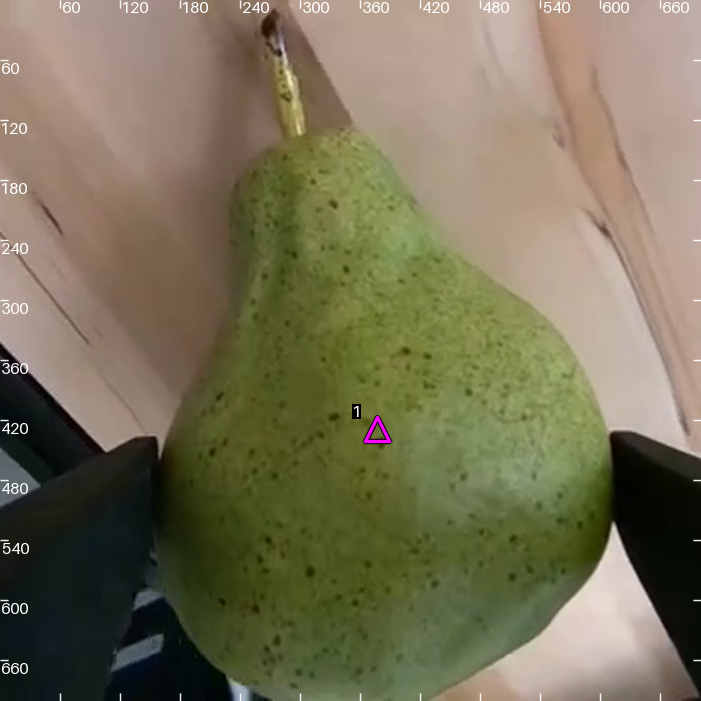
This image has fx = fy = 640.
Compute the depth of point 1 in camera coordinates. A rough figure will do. Looks like 0.08m.
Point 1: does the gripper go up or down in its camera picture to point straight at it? Should be up.
